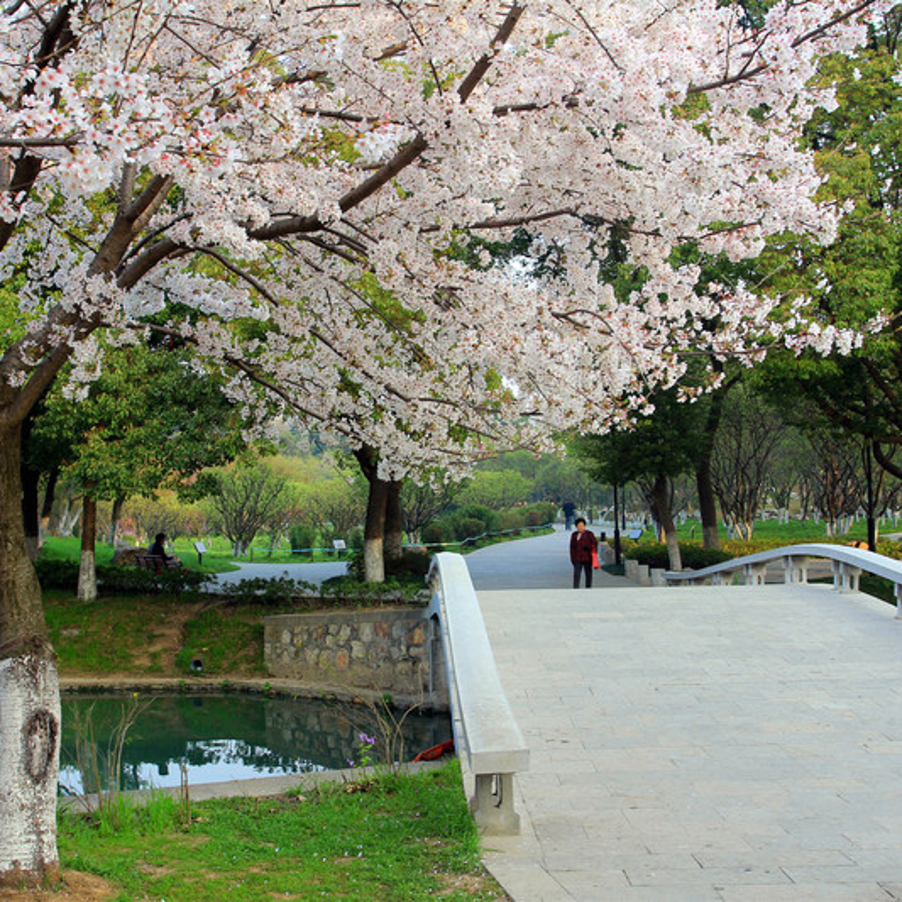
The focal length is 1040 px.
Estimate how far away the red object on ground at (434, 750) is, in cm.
945.7
